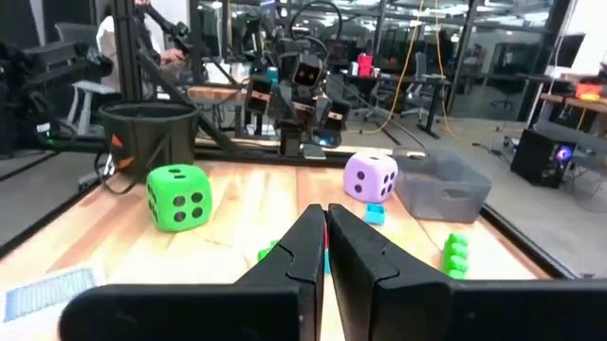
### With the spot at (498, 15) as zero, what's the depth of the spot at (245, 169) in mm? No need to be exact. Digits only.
-3717

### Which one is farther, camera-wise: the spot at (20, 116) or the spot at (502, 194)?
spot at (502, 194)

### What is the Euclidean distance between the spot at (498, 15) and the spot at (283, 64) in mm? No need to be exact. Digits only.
5215

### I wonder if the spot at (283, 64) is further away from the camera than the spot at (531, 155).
no

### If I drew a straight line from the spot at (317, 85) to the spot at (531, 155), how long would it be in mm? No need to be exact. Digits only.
3230

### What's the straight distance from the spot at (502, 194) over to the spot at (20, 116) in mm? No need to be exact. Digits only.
3082

